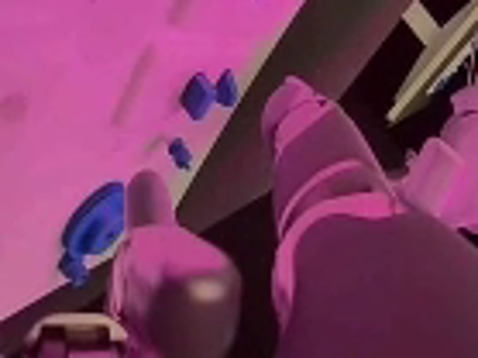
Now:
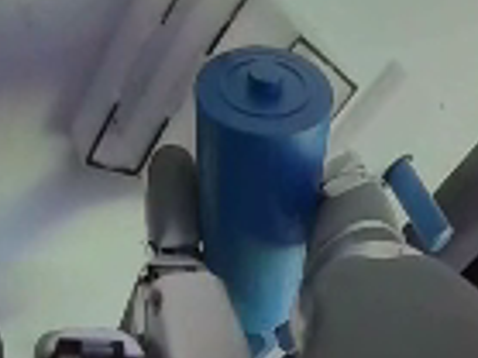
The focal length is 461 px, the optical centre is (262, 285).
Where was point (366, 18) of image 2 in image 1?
out of view
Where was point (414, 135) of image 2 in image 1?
out of view
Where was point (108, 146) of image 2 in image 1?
out of view
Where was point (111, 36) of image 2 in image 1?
out of view
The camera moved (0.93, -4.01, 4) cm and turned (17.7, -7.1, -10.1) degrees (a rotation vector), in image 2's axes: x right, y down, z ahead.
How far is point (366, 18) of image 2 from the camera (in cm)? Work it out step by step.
In image 1: out of view, so can't triangulate
Depth ≈ 15.6 cm
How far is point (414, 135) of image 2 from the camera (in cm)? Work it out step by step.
In image 1: out of view, so can't triangulate
Depth ≈ 24.2 cm
